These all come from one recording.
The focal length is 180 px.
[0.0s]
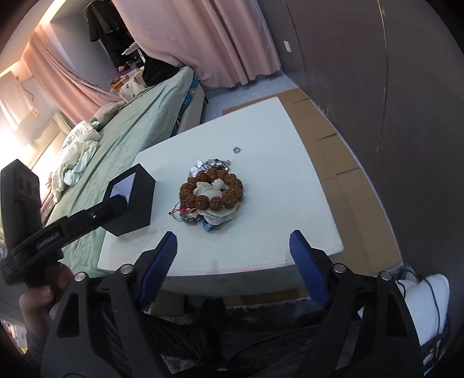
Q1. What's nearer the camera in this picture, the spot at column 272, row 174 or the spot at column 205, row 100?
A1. The spot at column 272, row 174

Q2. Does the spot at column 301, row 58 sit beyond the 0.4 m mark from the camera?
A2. Yes

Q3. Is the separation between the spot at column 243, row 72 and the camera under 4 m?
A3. Yes

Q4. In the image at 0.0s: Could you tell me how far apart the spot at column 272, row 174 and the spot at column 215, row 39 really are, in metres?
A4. 1.62 m

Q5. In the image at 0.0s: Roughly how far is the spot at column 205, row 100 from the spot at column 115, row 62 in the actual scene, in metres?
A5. 1.46 m

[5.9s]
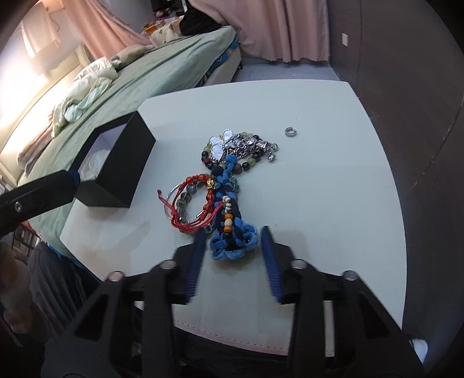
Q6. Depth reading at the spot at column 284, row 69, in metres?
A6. 1.27 m

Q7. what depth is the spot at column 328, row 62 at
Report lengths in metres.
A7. 1.19 m

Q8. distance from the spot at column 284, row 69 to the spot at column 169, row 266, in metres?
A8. 1.67 m

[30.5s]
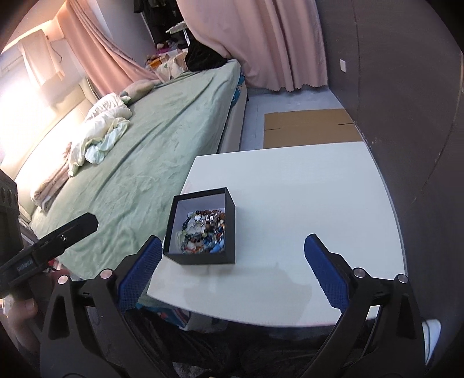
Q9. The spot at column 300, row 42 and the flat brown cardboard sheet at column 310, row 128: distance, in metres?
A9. 0.82 m

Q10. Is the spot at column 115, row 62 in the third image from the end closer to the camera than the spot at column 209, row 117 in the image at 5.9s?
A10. No

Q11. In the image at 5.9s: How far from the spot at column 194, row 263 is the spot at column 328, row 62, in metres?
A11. 1.88 m

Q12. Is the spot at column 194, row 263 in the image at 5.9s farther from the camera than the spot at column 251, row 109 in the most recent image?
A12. No

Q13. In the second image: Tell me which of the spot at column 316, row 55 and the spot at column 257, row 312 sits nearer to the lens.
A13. The spot at column 257, row 312

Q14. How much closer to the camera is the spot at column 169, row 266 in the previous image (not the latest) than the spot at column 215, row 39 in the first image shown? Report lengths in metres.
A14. 1.13 m

